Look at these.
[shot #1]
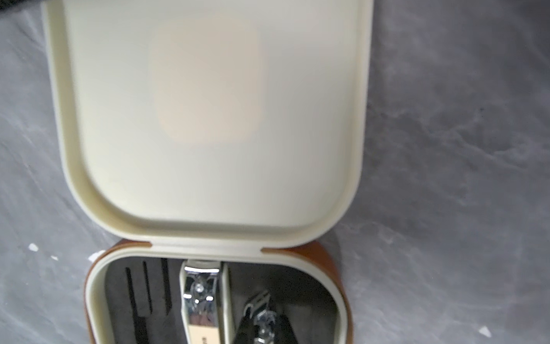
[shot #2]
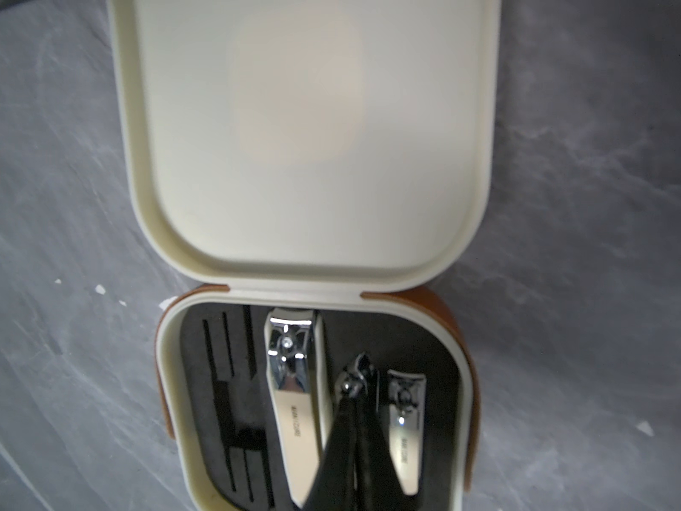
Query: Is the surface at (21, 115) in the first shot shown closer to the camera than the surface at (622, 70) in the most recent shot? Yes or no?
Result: no
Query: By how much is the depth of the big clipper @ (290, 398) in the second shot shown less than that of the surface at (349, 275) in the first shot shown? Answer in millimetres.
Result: 27 millimeters
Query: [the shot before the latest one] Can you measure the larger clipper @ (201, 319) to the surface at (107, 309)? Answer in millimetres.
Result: approximately 45 millimeters
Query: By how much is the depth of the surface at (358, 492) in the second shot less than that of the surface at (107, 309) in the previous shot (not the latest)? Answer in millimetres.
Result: 42 millimeters
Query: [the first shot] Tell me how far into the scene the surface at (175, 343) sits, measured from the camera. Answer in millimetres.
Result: approximately 110 millimeters
